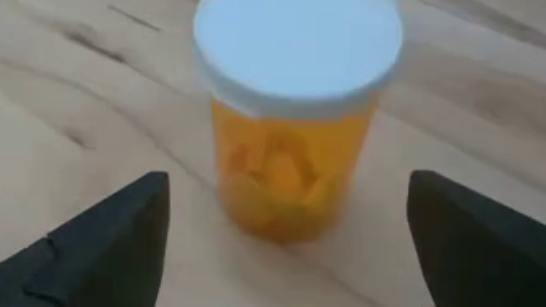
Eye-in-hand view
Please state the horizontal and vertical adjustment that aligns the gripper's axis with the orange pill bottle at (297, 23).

2 mm right; 31 mm up

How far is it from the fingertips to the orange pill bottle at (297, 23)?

36 mm

